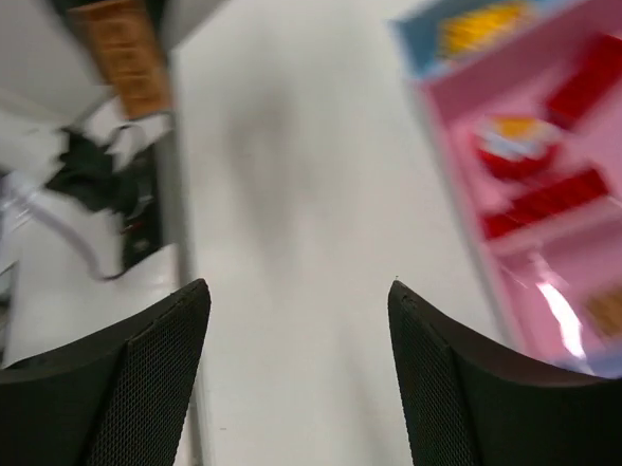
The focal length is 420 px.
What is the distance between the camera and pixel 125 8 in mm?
243

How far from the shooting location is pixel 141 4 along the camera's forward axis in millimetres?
245

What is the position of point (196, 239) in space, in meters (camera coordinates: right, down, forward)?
(-0.153, 0.009, 0.556)

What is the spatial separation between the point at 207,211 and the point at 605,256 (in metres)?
0.44

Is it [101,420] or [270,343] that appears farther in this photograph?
[270,343]

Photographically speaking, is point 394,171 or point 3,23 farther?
point 3,23

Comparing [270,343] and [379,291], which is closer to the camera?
[379,291]

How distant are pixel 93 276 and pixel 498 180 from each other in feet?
2.04

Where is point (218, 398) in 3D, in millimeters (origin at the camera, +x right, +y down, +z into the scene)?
(-102, 184, 453)

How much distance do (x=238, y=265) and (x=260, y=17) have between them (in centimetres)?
37.8

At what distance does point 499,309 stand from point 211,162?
424 millimetres

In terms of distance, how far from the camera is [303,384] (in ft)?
1.30

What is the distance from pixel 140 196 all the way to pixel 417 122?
429mm

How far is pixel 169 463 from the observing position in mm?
109

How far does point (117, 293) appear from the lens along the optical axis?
62.1 cm

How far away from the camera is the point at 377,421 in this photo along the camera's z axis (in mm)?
345

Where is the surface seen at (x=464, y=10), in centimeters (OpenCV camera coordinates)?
(13.3, -19.3, 35.9)

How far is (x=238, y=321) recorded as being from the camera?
0.47m

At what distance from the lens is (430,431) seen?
0.307ft

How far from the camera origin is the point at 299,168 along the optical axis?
48.1 centimetres

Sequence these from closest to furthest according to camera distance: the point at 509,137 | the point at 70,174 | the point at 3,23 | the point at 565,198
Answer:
1. the point at 565,198
2. the point at 509,137
3. the point at 70,174
4. the point at 3,23

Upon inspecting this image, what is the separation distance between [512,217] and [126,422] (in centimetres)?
27.3

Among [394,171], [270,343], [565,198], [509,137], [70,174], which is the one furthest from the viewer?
[70,174]
